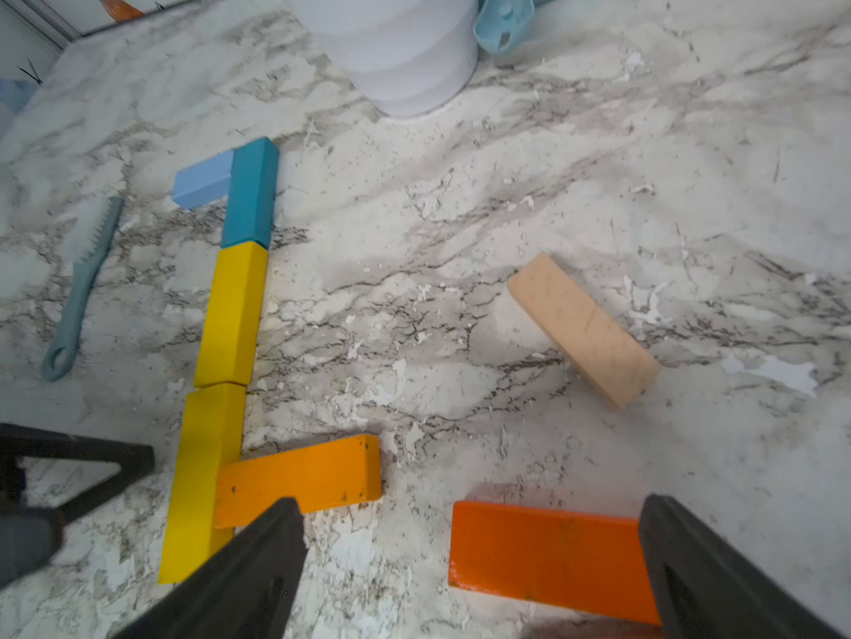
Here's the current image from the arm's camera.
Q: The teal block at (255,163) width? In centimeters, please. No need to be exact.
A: 3 cm
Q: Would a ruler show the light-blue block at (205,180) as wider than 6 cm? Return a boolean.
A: False
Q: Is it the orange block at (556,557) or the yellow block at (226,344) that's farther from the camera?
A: The yellow block
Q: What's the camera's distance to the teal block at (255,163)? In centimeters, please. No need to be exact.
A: 27 cm
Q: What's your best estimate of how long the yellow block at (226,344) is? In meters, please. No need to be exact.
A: 0.09 m
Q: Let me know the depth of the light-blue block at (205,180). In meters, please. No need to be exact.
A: 0.28 m
